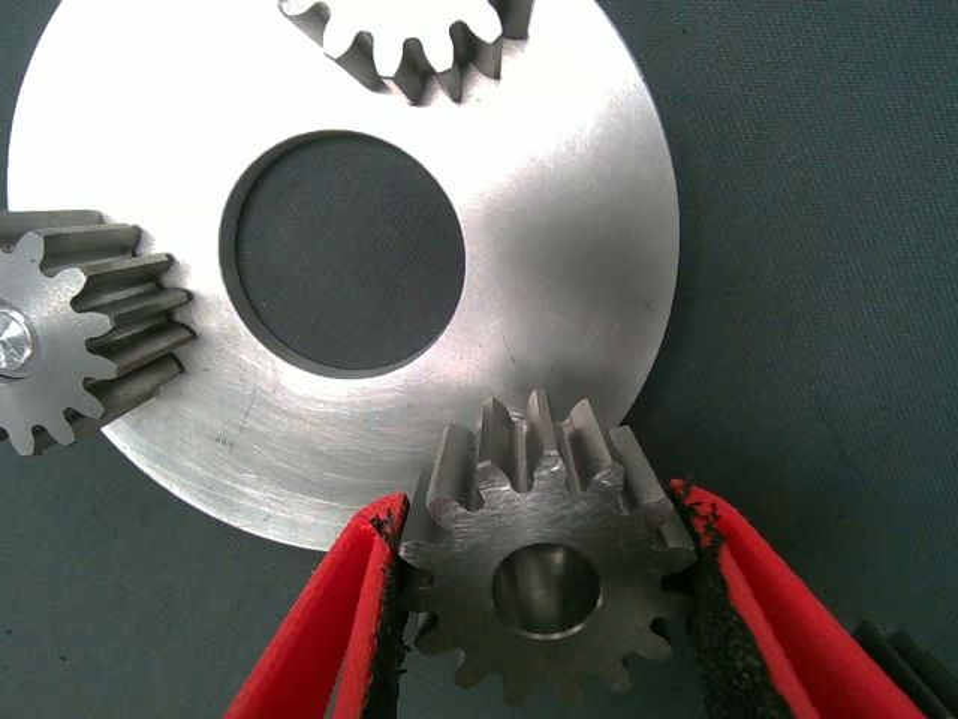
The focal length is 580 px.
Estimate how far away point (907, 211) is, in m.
0.123
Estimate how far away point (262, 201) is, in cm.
12.0
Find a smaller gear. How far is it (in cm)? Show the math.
Position in the image: (542, 577)
Edges: (401, 549), (692, 542)
Apparent size = sqrt((692 - 401)^2 + (549 - 542)^2) = 291 px
True size ≈ 4.0 cm
Distance from the camera = focal length * true size / apparent size = 580 * 4.0 / 291 = 8.0 cm
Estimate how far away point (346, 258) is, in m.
0.123
